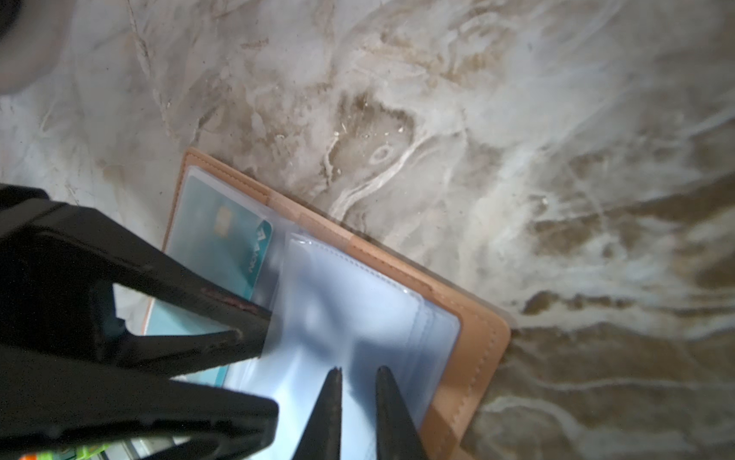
Pixel (505, 5) lies at roughly 86 millimetres from the camera.
Pixel (682, 385) lies at roughly 72 millimetres from the camera.
Pixel (69, 248) lies at a distance from pixel (682, 385) of about 166 millimetres.
Of pixel (69, 248) and pixel (182, 78), the more distant from the viewpoint is pixel (182, 78).
The depth of pixel (638, 416) is 75 millimetres.
The camera is separated from pixel (691, 248) by 70 millimetres.
The distance from the camera to pixel (484, 429) is 91 millimetres.
